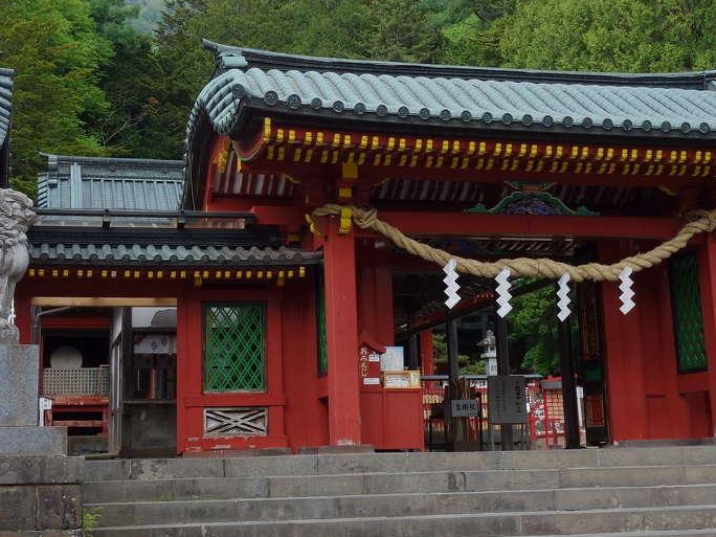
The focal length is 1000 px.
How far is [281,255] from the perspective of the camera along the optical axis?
12.1 metres

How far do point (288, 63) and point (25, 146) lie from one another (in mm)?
15149

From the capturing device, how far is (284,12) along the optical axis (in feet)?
126

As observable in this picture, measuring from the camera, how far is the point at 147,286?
40.9ft

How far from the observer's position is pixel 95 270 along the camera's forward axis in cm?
1188

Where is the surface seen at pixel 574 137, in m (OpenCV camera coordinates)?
(2.45, -1.49, 11.48)

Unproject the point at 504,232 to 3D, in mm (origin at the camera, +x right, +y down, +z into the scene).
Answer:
(1782, -442, 12372)

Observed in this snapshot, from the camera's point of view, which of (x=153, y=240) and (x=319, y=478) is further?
(x=153, y=240)

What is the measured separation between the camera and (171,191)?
21.7m

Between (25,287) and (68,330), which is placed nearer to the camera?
(25,287)

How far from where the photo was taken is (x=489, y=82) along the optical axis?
13993 millimetres

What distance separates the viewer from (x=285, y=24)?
3724 cm

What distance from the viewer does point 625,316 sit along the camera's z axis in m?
13.8

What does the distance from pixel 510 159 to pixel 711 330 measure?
137 inches

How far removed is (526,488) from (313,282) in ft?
15.0

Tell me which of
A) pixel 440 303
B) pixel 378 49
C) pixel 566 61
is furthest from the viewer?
pixel 378 49

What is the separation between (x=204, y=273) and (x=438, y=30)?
94.4ft

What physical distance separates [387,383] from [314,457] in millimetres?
3622

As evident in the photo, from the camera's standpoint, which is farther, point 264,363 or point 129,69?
point 129,69

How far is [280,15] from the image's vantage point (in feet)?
124

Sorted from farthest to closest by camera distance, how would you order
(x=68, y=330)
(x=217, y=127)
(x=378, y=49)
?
1. (x=378, y=49)
2. (x=68, y=330)
3. (x=217, y=127)

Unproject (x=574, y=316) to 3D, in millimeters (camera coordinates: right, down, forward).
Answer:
(3484, 771, 16432)

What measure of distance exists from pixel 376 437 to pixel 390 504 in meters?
4.05
